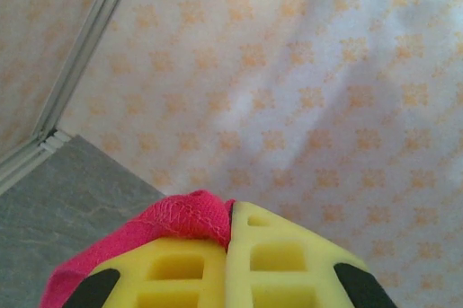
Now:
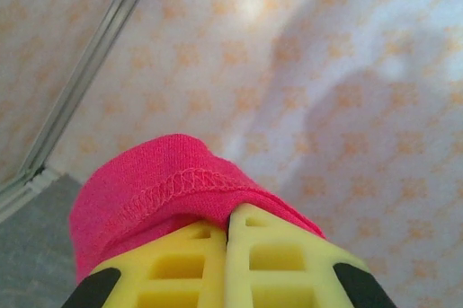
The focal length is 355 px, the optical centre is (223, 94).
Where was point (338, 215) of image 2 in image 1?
[343, 168]
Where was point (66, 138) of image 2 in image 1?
[76, 100]
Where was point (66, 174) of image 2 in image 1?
[78, 135]
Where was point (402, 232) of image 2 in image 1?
[405, 181]
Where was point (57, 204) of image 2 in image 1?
[71, 163]
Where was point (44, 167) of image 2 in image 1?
[56, 129]
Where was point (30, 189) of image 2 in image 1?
[44, 150]
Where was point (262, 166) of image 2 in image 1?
[268, 122]
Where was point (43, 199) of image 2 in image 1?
[57, 159]
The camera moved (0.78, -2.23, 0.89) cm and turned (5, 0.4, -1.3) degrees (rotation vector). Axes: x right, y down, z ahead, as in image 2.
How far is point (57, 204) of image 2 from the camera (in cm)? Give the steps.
Same point in image 1: (71, 163)
Lens distortion: small
With the camera's turn undone = (71, 163) rotated by (-5, -0.4, 1.3) degrees = (63, 192)
Parallax in y = 192 − 204 = -12 px
Pixels from centre = 192 − 94 = 98 px
Depth = (focal length × move down − pixels from centre × move ahead) / parallax = (355 × (-2.23) − 98 × 0.89) / (-12) = (-791.65 − 87.22) / (-12) = -878.87 / (-12) = 73.2 cm
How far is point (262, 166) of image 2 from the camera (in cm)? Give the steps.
Same point in image 1: (268, 122)
Lens distortion: small
With the camera's turn undone = (268, 122) rotated by (-5, -0.4, 1.3) degrees = (265, 154)
Parallax in y = 154 − 166 = -12 px
Pixels from centre = 154 − 94 = 60 px
Depth = (focal length × move down − pixels from centre × move ahead) / parallax = (355 × (-2.23) − 60 × 0.89) / (-12) = (-791.65 − 53.4) / (-12) = -845.05 / (-12) = 70.4 cm
